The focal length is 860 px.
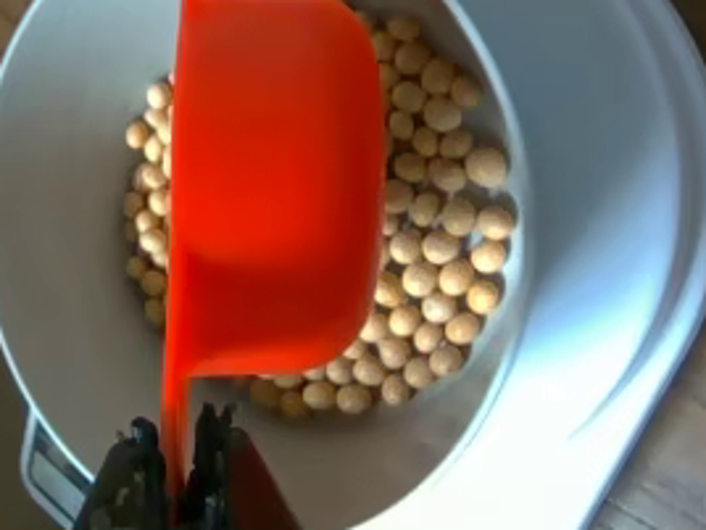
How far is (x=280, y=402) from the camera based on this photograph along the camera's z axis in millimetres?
194

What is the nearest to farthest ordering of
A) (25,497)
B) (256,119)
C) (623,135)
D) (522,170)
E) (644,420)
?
(256,119)
(522,170)
(623,135)
(644,420)
(25,497)

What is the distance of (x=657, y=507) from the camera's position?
0.212m

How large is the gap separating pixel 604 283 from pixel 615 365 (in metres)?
0.016

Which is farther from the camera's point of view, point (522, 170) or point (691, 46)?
point (691, 46)

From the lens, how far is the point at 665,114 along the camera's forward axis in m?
0.166

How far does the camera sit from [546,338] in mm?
177

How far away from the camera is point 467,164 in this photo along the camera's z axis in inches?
6.70

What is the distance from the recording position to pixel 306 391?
191 mm

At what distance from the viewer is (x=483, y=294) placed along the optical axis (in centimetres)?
17.4

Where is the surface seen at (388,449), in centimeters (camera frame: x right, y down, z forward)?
(0.6, 3.4, 16.9)

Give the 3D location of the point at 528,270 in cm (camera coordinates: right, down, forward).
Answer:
(2.4, 0.0, 13.0)

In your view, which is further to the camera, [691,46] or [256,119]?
[691,46]

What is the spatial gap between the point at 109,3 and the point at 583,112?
3.76 inches

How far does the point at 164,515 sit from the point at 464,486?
0.437ft

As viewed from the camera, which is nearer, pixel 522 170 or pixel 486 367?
pixel 522 170

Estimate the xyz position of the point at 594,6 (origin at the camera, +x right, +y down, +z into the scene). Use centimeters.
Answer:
(4.3, -4.8, 16.6)

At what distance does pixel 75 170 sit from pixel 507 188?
97 mm

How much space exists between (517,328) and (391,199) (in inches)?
2.10

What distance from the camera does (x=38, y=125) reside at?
0.183 m

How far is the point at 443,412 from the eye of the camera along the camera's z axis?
16.8 cm

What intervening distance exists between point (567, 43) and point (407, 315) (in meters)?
0.060

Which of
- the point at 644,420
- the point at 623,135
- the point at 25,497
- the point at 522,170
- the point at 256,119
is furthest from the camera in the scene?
the point at 25,497
